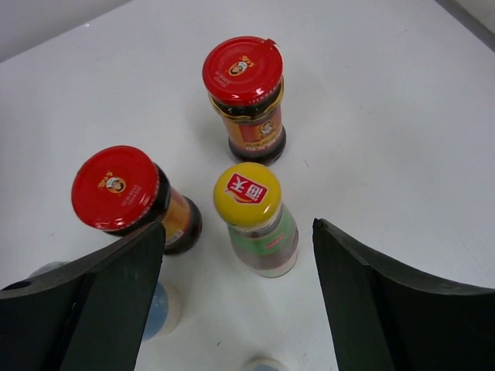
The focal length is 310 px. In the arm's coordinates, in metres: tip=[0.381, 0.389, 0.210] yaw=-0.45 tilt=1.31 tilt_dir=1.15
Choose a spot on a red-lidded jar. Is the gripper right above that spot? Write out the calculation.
Red-lidded jar: pixel (122, 192)
Where the gripper would land: (238, 227)
Error right in the picture: about -0.090 m
Error up in the picture: about 0.043 m
Picture right, in the arm's axes = (cos(yaw), sin(yaw)) = (cos(-0.45), sin(-0.45)) = (0.900, -0.435)
Picture up, in the arm's axes = (-sin(yaw), cos(yaw)) = (0.435, 0.900)
Move = error right * picture right + error up * picture up = -0.090 * (0.900, -0.435) + 0.043 * (0.435, 0.900) = (-0.062, 0.078) m
Target = tip + move = (0.381, 0.389) + (-0.062, 0.078) = (0.319, 0.467) m
Length of the move = sqrt((-0.062)^2 + 0.078^2) = 0.100 m
Lined up (within 0.02 m)? 0.100 >= 0.02, so no
